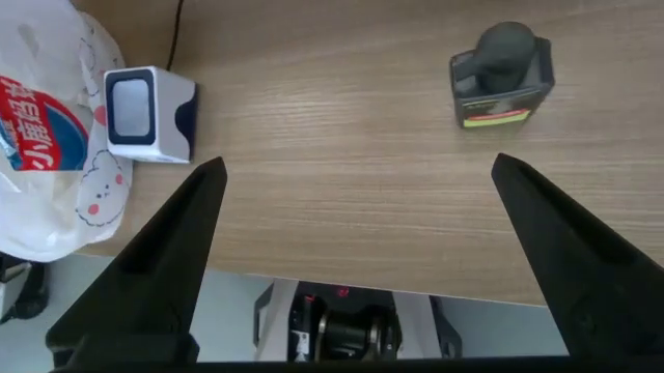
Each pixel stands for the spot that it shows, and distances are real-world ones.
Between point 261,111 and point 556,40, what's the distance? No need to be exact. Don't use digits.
three hundred nine millimetres

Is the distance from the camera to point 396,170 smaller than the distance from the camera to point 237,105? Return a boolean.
true

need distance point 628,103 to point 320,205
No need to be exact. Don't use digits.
two hundred ninety-two millimetres

